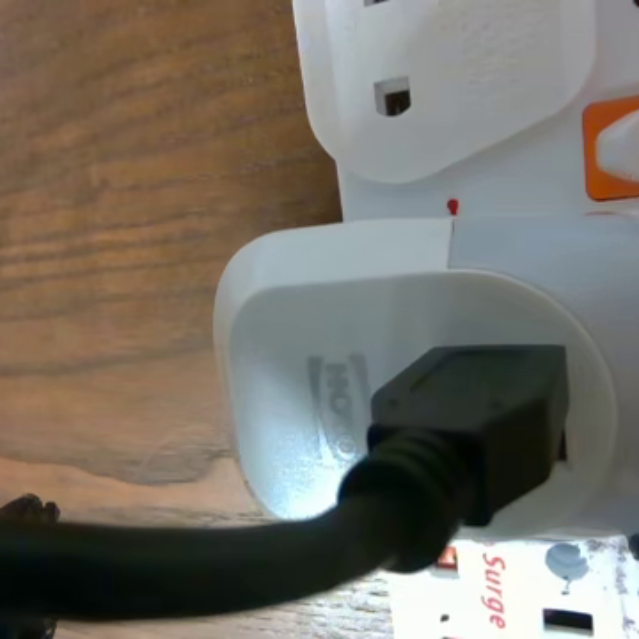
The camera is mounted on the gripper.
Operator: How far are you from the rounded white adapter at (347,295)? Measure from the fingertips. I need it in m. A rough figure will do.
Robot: 0.04 m.
